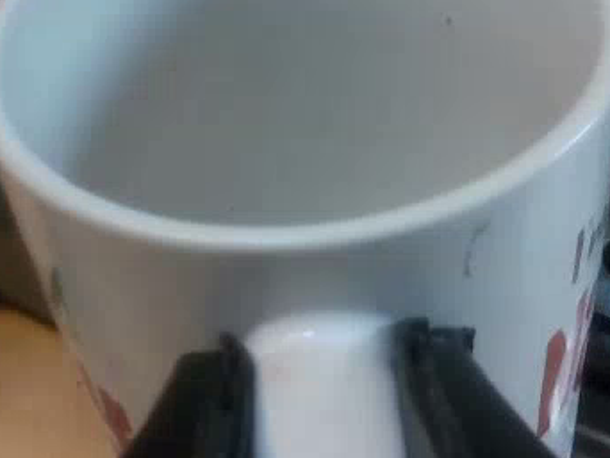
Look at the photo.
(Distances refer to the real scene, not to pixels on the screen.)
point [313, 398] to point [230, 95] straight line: 3 inches
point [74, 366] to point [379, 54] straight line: 7 inches
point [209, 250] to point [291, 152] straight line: 3 inches
